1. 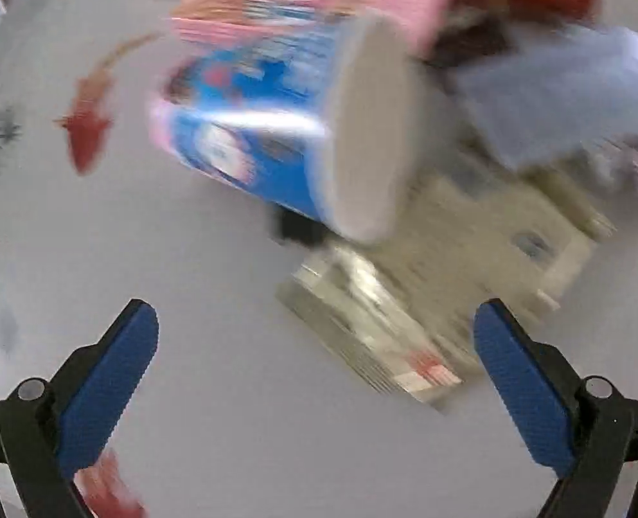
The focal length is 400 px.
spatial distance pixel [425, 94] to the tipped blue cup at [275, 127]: 5.8 inches.
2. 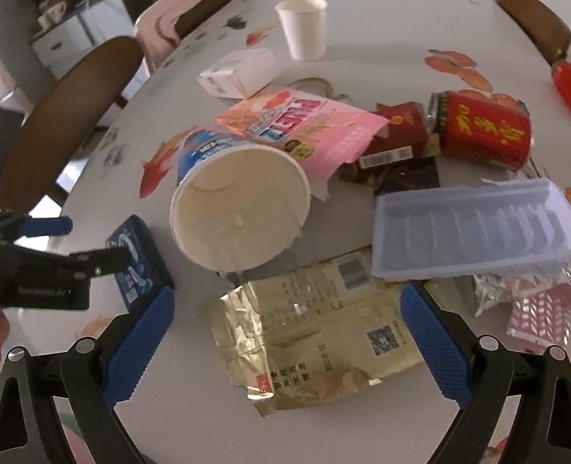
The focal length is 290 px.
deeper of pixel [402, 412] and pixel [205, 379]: Pixel [205, 379].
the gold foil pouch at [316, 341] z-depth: 7.3 inches.
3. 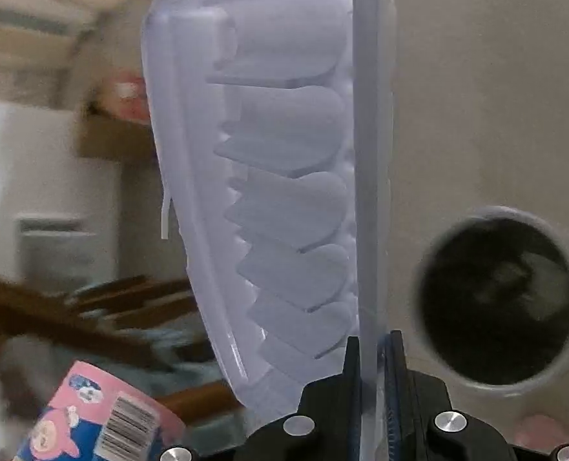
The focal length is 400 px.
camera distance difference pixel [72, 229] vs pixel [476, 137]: 30.0 inches.
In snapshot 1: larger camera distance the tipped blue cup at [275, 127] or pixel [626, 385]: Pixel [626, 385].
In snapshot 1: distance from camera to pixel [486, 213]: 9.0 inches.
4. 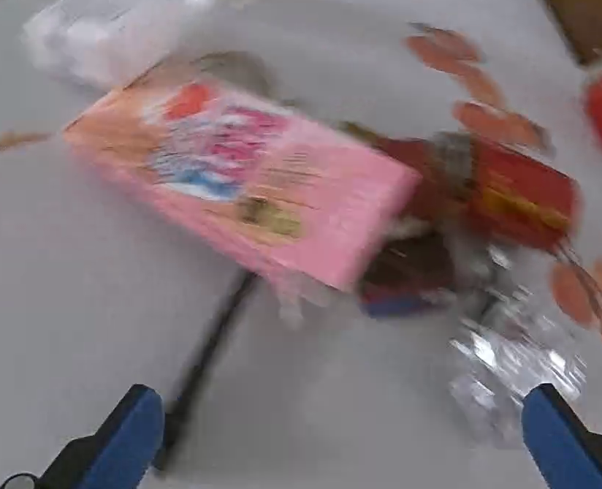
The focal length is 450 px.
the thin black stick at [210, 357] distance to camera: 8.5 inches.
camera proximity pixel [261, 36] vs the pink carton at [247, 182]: The pink carton at [247, 182].
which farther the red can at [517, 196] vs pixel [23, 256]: The red can at [517, 196].
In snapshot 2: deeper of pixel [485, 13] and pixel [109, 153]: Pixel [485, 13].
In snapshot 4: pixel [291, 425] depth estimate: 8.5 inches.
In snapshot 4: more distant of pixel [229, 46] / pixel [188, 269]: Pixel [229, 46].
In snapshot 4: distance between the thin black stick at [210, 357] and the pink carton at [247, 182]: 3.4 inches.
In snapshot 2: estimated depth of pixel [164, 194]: 11.4 inches.
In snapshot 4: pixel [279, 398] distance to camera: 8.7 inches.
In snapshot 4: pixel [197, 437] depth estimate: 7.9 inches.
